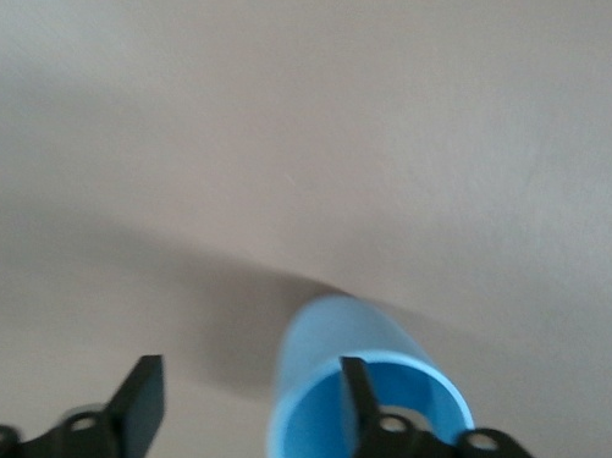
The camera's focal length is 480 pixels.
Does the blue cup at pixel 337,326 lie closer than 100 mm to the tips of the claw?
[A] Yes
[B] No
[A]

